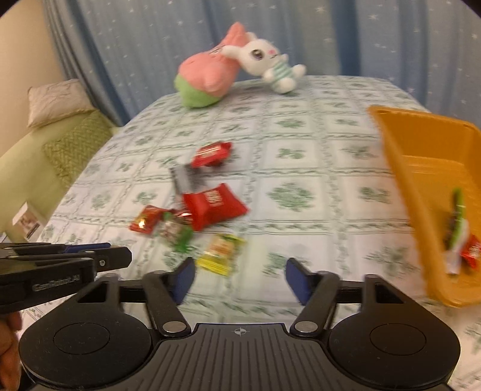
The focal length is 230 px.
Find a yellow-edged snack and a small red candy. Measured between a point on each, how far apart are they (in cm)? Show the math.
Yellow-edged snack: pixel (222, 249), depth ≈ 21.0 cm
Small red candy: pixel (214, 205), depth ≈ 23.0 cm
Offset across the image ≈ 4.2 cm
Depth offset = 23.0 − 21.0 = 2.0 cm
Distance = √(offset across the image² + depth offset²) = √(4.2² + 2.0²) = 4.7 cm
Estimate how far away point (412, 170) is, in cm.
23.9
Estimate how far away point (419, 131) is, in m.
0.232
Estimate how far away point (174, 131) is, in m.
0.437
